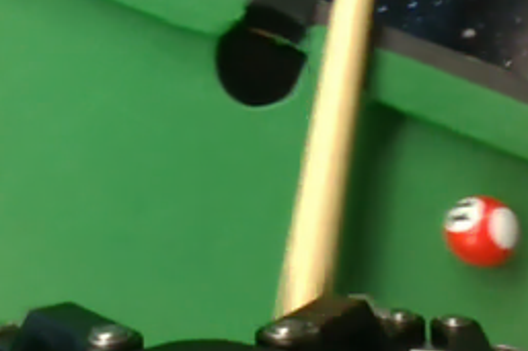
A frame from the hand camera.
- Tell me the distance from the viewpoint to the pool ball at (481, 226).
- ~13.0 inches
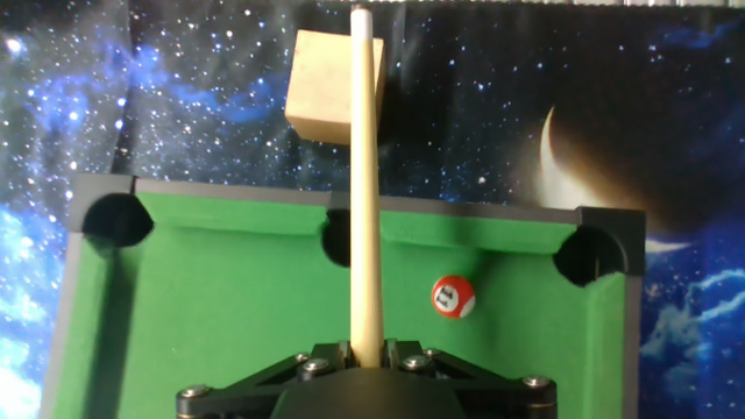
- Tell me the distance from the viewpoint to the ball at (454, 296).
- ~11.7 inches
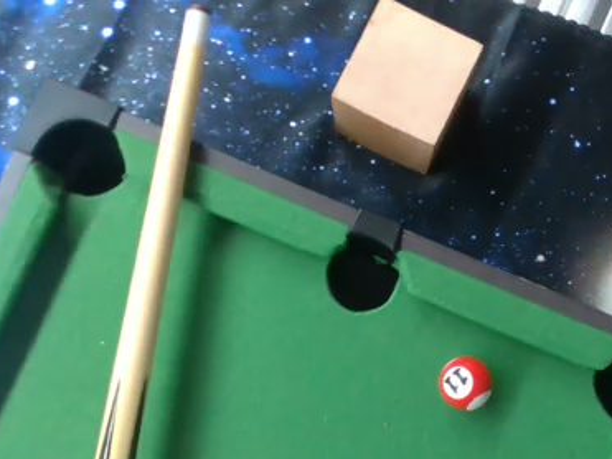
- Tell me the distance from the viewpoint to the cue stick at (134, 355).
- ~12.9 inches
